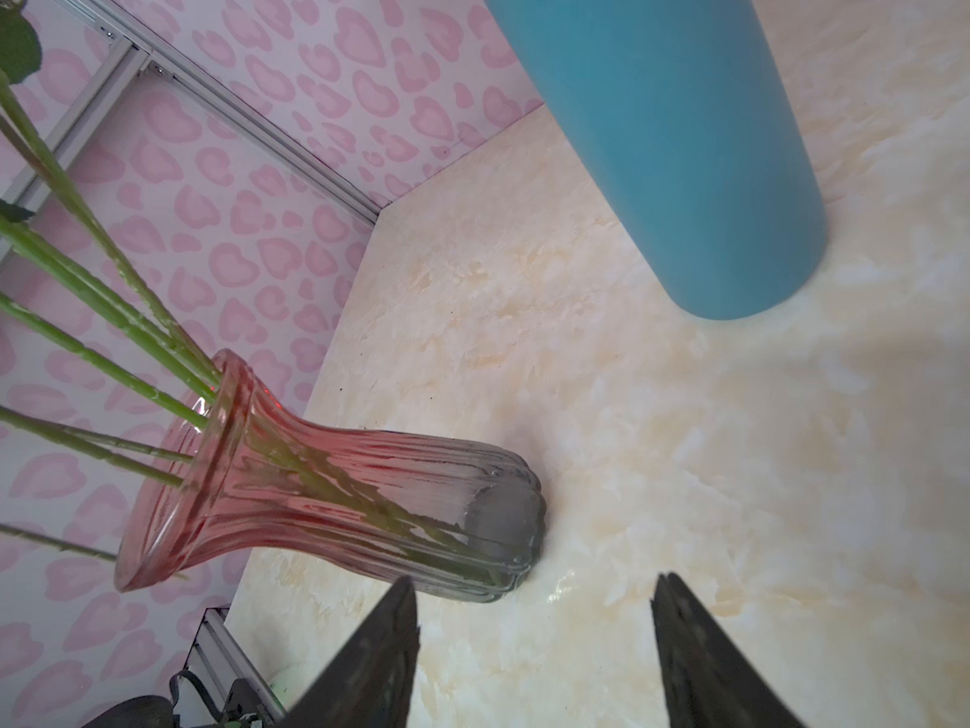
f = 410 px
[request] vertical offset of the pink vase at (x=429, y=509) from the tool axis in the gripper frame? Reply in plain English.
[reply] The TCP, moving up or down in the tool frame to center on the pink vase at (x=429, y=509), needs to go 93 millimetres down.
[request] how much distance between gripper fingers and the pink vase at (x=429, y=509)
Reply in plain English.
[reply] Approximately 163 millimetres.
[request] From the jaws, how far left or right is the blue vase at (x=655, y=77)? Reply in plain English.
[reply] For the blue vase at (x=655, y=77): 46 millimetres to the right.
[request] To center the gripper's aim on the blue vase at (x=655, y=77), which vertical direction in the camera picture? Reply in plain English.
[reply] Should be up.
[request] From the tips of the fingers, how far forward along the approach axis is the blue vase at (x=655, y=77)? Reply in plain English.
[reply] 111 millimetres more.
